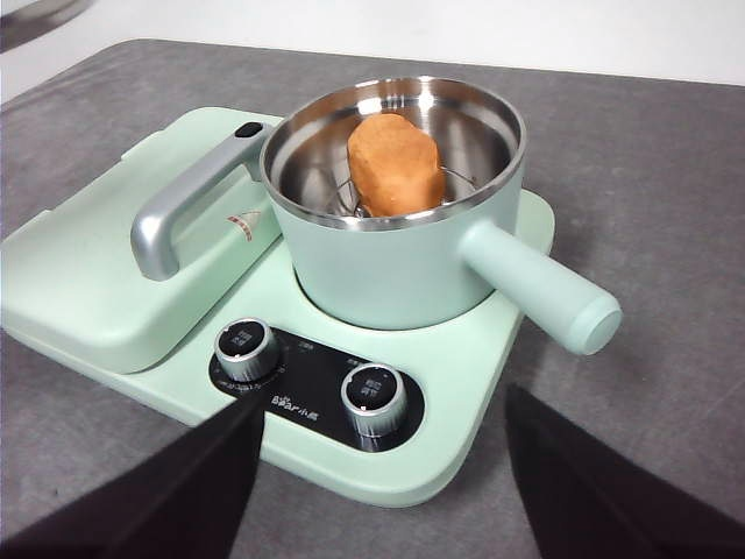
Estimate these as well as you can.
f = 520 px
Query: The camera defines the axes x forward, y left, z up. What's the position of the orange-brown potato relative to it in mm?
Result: [306, -7, 70]
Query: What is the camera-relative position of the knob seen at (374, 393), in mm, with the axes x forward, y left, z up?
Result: [268, 4, -59]
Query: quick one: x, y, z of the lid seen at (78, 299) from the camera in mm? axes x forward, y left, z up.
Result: [326, 187, -14]
